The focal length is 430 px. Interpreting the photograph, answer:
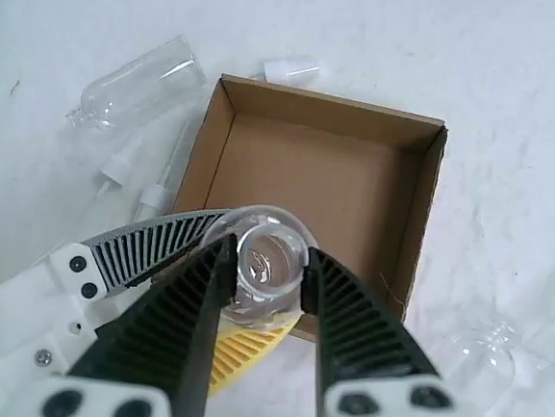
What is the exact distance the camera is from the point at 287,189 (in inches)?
12.86

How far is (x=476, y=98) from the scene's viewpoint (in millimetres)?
327

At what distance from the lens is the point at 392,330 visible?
0.333 feet

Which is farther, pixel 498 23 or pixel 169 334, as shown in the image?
pixel 498 23

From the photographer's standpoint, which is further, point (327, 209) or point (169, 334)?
point (327, 209)

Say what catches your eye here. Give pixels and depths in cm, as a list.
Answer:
- loose bottle (137, 81): 36.6 cm
- open box (328, 182): 32.4 cm

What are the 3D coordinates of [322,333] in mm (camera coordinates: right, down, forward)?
(11, 29, 101)

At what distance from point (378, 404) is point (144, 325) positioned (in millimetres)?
52

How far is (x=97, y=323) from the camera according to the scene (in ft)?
0.515

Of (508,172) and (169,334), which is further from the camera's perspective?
(508,172)

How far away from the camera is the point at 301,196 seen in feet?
1.063

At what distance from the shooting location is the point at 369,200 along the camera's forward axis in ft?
1.046

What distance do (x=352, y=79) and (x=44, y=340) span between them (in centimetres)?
28.0

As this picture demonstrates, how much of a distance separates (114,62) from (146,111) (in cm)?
5.7

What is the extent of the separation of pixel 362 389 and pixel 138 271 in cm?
10.8

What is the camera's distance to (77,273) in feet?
0.525

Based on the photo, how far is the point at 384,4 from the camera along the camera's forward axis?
35.5 centimetres

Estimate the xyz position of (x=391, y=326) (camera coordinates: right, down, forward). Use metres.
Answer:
(0.027, 0.028, 0.103)
